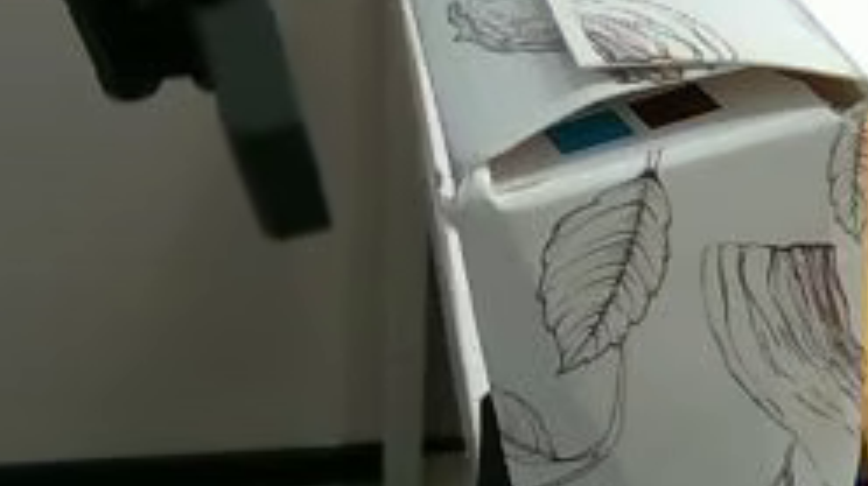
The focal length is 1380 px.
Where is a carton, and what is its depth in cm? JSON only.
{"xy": [652, 117], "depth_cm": 10.8}
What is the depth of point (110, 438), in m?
1.217
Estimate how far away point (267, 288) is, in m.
1.133
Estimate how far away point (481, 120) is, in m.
0.111
